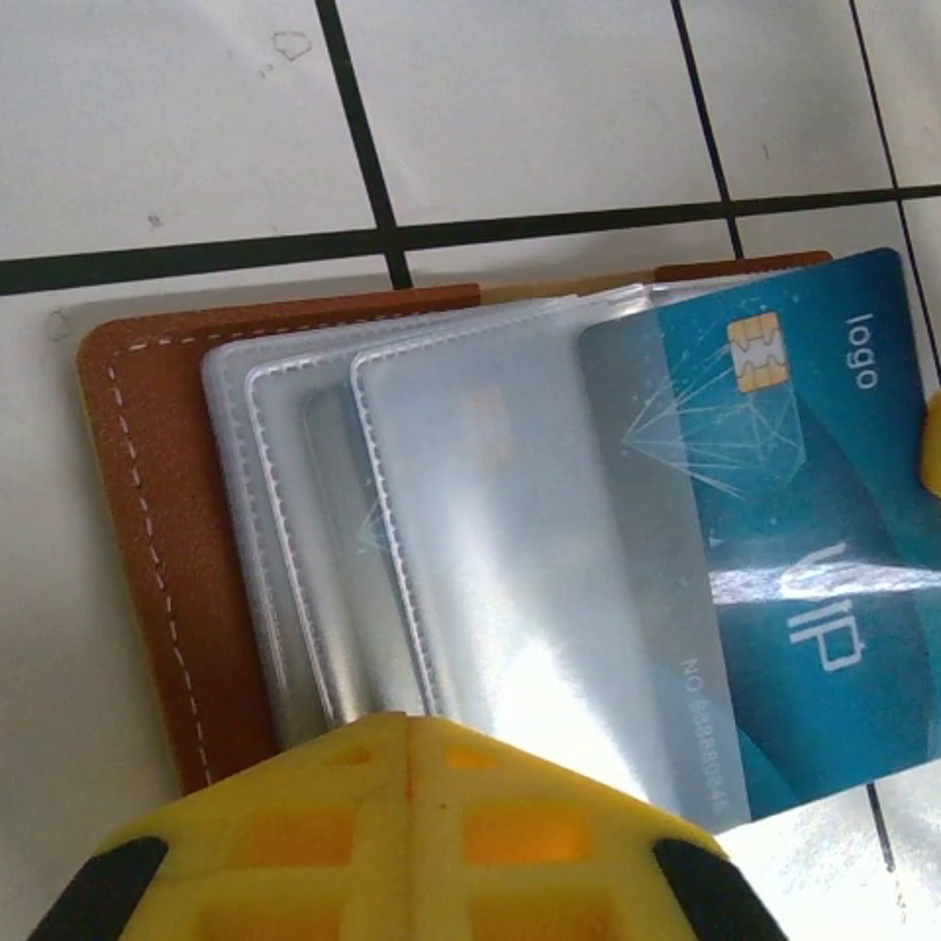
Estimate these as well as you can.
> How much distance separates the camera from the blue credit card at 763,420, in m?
0.119 m.
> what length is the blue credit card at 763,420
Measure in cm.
8.3 cm.
